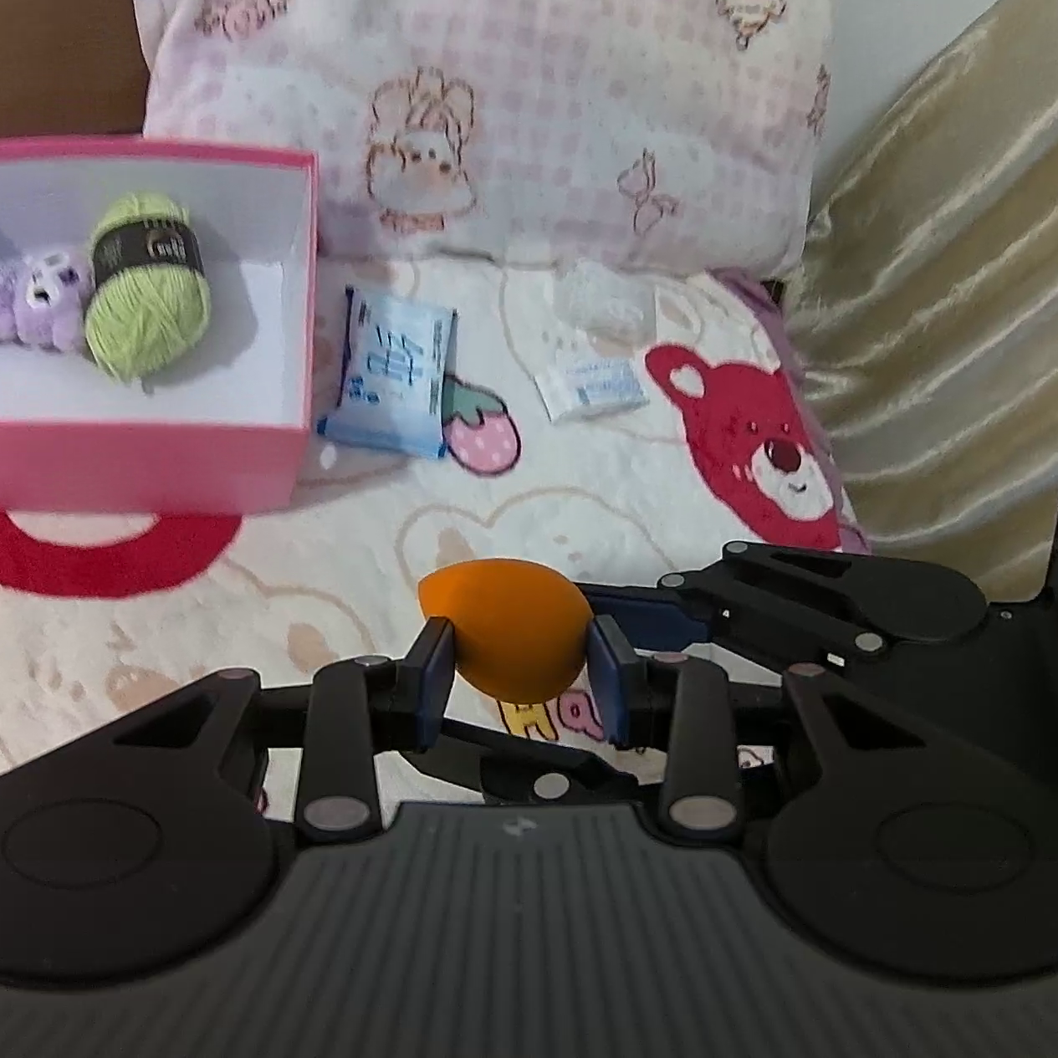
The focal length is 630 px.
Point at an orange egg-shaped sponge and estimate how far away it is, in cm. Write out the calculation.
Location: (519, 618)
Endpoints: (477, 560), (557, 695)
Apparent size = √((557 − 477)² + (695 − 560)²) = 157 px
Actual size ≈ 4.0 cm
Depth = focal length × actual size ÷ apparent size = 630 × 4.0 ÷ 157 = 16.1 cm
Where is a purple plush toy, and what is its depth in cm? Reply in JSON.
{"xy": [32, 300], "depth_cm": 29.4}
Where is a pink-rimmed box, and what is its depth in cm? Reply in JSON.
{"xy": [97, 452], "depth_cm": 24.5}
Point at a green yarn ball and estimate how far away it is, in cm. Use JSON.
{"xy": [148, 312], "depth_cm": 30.2}
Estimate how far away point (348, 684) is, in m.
0.094
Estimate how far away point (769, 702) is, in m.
0.090
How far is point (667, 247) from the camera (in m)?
0.559
